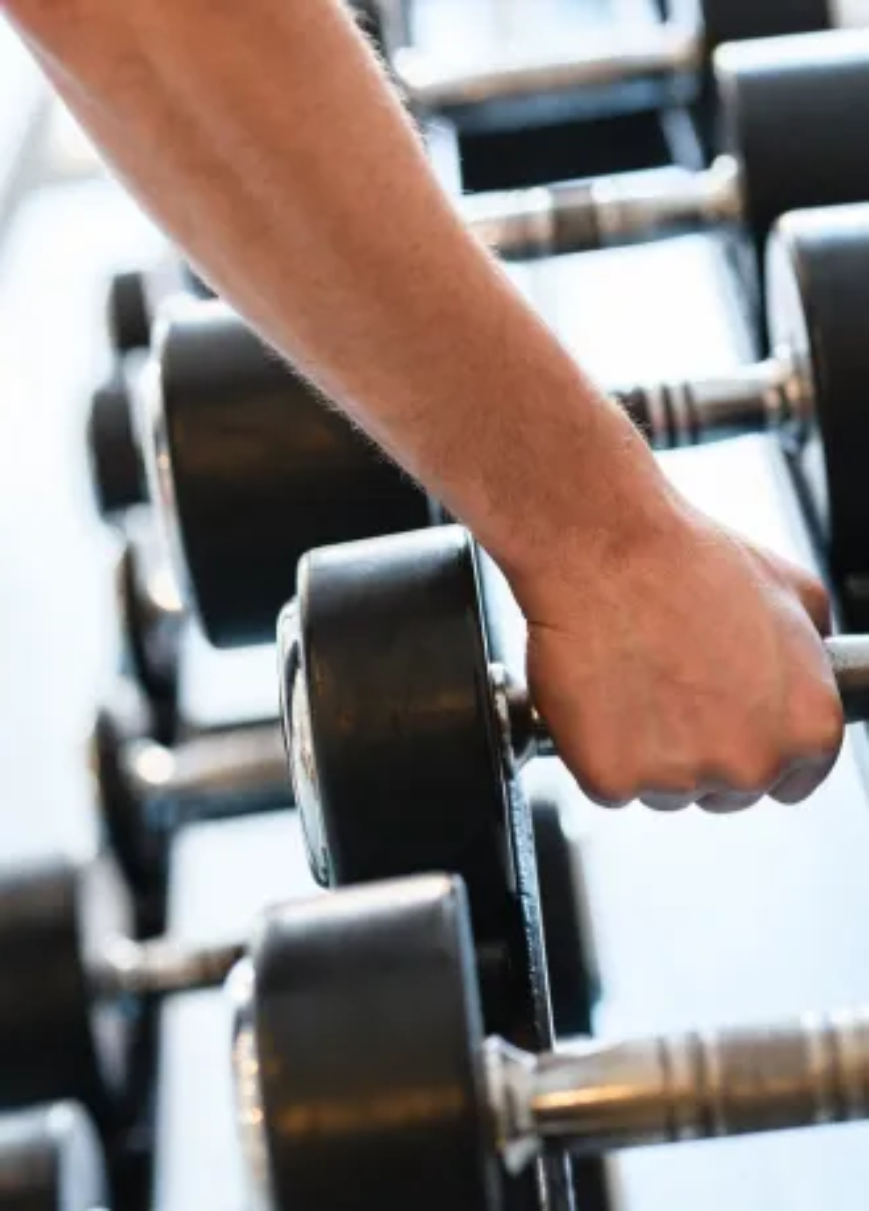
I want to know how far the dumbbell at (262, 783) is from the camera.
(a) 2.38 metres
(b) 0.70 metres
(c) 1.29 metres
c
